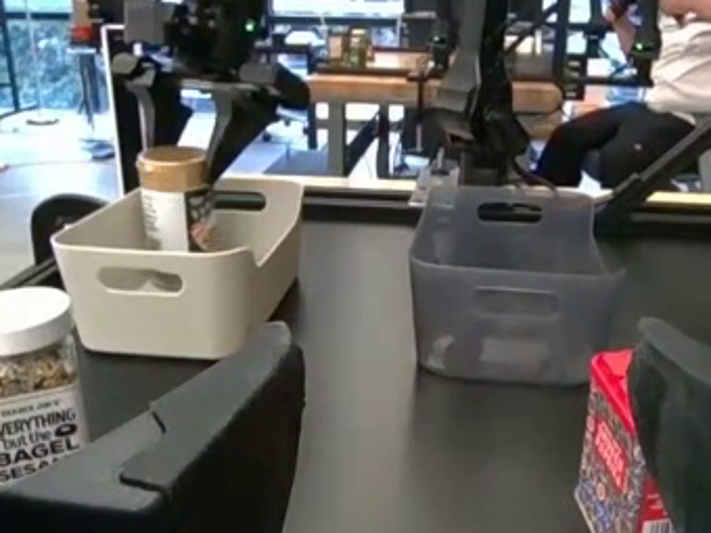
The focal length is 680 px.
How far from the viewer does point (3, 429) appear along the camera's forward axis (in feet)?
1.15

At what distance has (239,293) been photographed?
0.50m

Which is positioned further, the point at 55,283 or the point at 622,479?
the point at 55,283

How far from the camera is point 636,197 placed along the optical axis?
0.76 m

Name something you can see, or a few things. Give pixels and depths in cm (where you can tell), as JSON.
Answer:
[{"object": "red box", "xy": [628, 465]}, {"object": "white-lidded jar", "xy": [19, 379], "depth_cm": 34.8}, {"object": "clear tray", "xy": [505, 285]}, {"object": "white tray", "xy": [178, 266], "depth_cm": 47.6}, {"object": "seated person", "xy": [709, 36]}]

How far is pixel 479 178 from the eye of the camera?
29.55 inches

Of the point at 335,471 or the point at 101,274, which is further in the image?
the point at 101,274

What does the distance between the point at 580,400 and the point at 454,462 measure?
0.394 feet

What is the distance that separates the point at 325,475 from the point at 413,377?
0.13 m

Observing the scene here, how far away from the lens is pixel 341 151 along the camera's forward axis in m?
2.23

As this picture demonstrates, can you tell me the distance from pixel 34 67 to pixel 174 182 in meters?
3.97

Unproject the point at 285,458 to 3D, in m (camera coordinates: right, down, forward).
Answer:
(-0.009, 0.026, 0.094)

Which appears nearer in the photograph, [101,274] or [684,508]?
[684,508]

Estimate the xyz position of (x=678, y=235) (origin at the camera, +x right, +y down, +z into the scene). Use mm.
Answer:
(389, -38, 788)

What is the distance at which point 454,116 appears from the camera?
0.72 meters

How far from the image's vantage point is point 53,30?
3910 millimetres

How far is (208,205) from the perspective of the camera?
60.6 cm

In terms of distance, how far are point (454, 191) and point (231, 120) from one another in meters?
0.20
